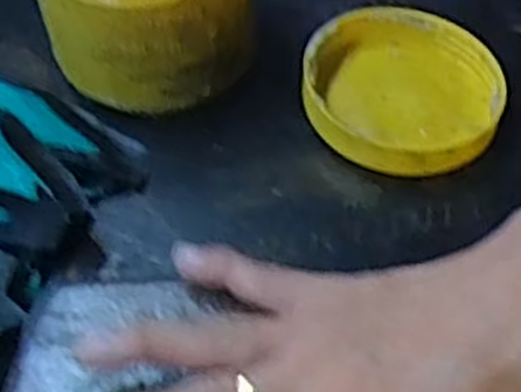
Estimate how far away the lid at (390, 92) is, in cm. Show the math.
Endpoints: (300, 92), (507, 92)
True span ≈ 10.0 cm
Span in the image = 507 - 300 = 207 px
Focal length ≈ 870 px
Distance = focal length × true span / span in the image = 870 × 10.0 / 207 = 42.0 cm
